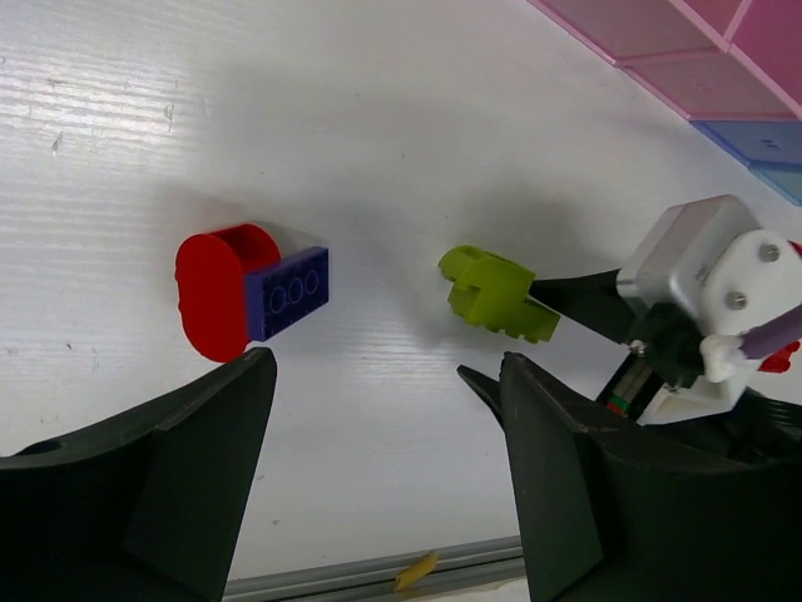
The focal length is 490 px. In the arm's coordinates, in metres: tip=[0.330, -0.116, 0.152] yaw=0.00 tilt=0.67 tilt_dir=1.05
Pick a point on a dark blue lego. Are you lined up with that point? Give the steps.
Dark blue lego: pixel (285, 291)
Going straight down, the gripper lands at: (308, 271)
Offset right in the image ≈ -0.014 m
Offset up in the image ≈ -0.005 m
Image right, in the arm's axes = (cos(yaw), sin(yaw)) = (cos(0.00), sin(0.00)) = (1.000, 0.000)
Image up, in the arm's axes = (-sin(yaw), cos(yaw)) = (0.000, 1.000)
Move = offset right × image right + offset up × image up = -0.014 × (1.000, 0.000) + (-0.005) × (0.000, 1.000) = (-0.014, -0.005) m
New position = tip + move = (0.330, -0.116) + (-0.014, -0.005) = (0.316, -0.121) m
Length of the move = √((-0.014)² + (-0.005)²) = 0.015 m
Lined up (within 0.02 m)? 0.015 < 0.02, so yes
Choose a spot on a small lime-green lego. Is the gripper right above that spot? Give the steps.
Small lime-green lego: pixel (489, 295)
Going straight down, the gripper lands at: (308, 271)
Offset right in the image ≈ 0.103 m
Offset up in the image ≈ -0.021 m
Image right, in the arm's axes = (cos(yaw), sin(yaw)) = (cos(0.00), sin(0.00)) = (1.000, 0.000)
Image up, in the arm's axes = (-sin(yaw), cos(yaw)) = (0.000, 1.000)
Move = offset right × image right + offset up × image up = 0.103 × (1.000, 0.000) + (-0.021) × (0.000, 1.000) = (0.103, -0.021) m
New position = tip + move = (0.330, -0.116) + (0.103, -0.021) = (0.433, -0.137) m
Length of the move = √(0.103² + (-0.021)²) = 0.105 m
Lined up (within 0.02 m)? 0.105 ≥ 0.02, so no
